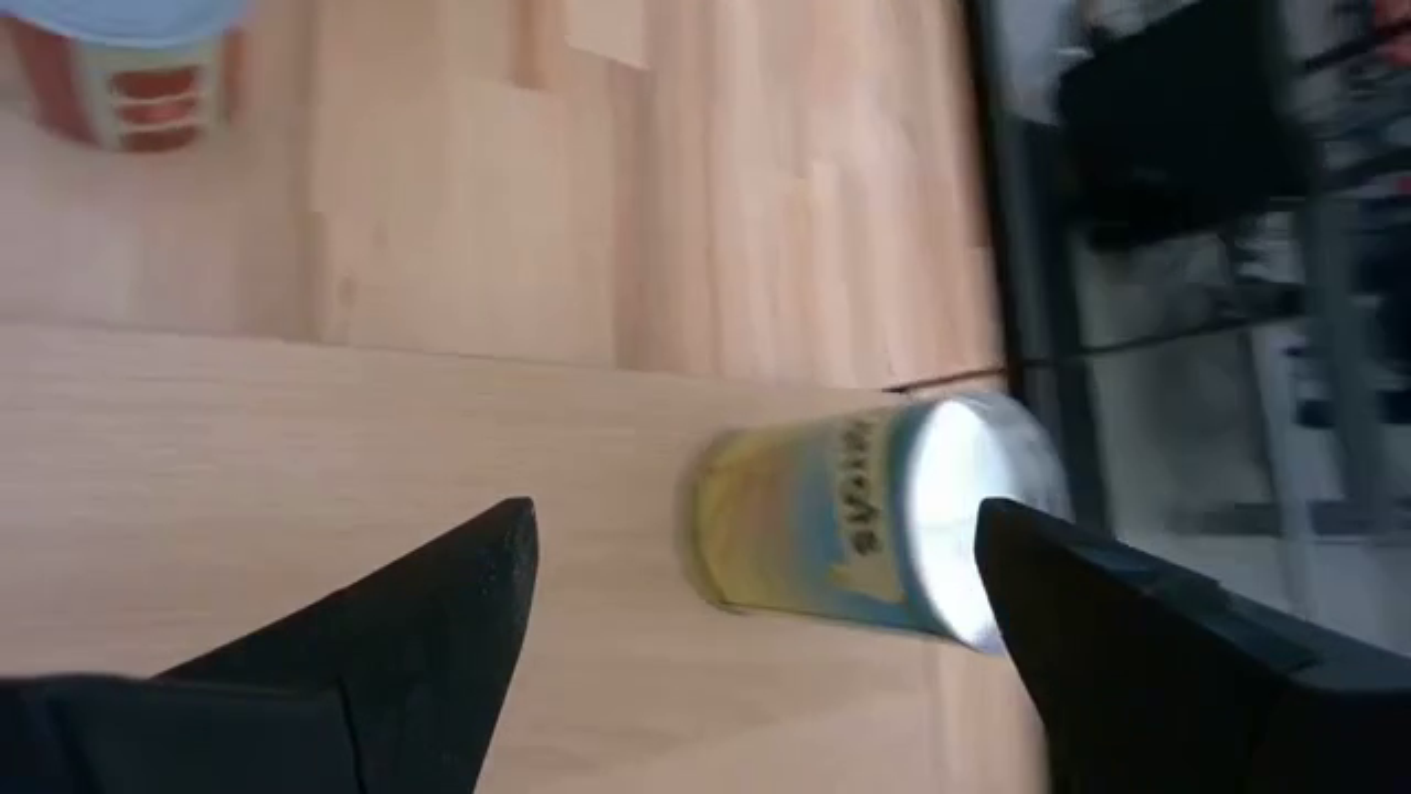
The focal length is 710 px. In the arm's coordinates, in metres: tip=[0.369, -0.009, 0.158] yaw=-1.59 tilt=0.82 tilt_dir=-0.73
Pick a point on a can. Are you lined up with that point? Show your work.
Can: pixel (834, 499)
Going straight down, the gripper lands at: (452, 547)
Gap right in the image ≈ 0.065 m
Gap up in the image ≈ 0.011 m
Image right, in the arm's axes = (cos(yaw), sin(yaw)) = (cos(-1.59), sin(-1.59)) = (-0.019, -1.000)
Image up, in the arm's axes = (-sin(yaw), cos(yaw)) = (1.000, -0.019)
Move = gap right × image right + gap up × image up = 0.065 × (-0.019, -1.000) + 0.011 × (1.000, -0.019) = (0.010, -0.065) m
Goal = tip + move = (0.369, -0.009) + (0.010, -0.065) = (0.379, -0.074) m
Length of the move = √(0.010² + (-0.065)²) = 0.066 m
Lined up (within 0.02 m)? 0.066 ≥ 0.02, so no
